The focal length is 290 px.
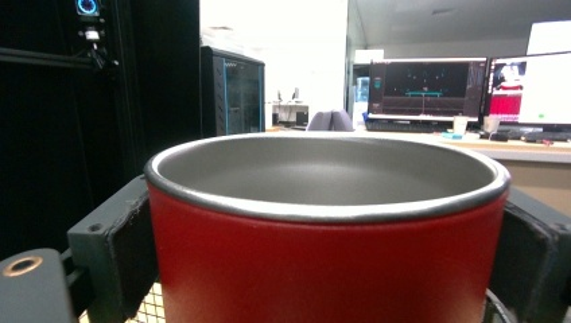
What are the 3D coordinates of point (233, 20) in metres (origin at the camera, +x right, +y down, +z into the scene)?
(-0.883, -2.421, 5.025)

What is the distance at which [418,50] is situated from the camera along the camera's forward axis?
4.870m

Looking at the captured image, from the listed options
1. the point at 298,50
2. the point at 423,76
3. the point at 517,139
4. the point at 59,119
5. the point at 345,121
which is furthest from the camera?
the point at 298,50

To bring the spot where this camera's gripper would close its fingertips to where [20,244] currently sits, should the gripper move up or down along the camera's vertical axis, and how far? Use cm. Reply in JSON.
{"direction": "down", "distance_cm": 27.8}

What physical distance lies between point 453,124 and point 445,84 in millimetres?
233

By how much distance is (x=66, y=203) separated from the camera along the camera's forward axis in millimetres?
1132

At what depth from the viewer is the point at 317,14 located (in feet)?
15.012

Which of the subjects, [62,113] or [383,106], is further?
[383,106]

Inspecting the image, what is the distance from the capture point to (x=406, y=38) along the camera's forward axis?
489.1 centimetres

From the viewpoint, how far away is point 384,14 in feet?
15.977

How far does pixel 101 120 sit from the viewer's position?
123.8 centimetres

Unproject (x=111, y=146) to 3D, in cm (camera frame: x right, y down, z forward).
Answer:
(-77.2, -6.8, 129.3)

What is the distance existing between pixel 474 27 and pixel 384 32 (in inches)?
53.65

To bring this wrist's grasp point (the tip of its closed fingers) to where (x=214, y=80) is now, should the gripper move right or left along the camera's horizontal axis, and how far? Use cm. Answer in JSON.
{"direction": "left", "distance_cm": 31.9}

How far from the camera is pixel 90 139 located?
3.944ft

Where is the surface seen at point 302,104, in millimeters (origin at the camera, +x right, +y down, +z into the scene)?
(288, -943, 4849)

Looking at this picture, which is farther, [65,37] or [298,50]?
[298,50]

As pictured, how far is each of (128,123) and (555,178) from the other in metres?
1.847

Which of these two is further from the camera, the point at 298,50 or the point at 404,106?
the point at 298,50

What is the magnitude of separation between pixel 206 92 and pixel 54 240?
2.722ft

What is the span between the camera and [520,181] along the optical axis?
1263mm

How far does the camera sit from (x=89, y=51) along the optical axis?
3.630 feet

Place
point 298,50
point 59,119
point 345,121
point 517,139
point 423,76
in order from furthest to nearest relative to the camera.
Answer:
point 298,50 > point 345,121 > point 423,76 > point 517,139 > point 59,119

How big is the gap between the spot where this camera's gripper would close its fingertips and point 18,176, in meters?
1.236

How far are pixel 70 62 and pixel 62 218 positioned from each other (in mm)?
589

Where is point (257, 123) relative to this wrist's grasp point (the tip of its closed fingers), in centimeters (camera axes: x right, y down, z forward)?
(-17.9, -24.8, 174.2)

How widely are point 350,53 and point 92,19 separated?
4.163 meters
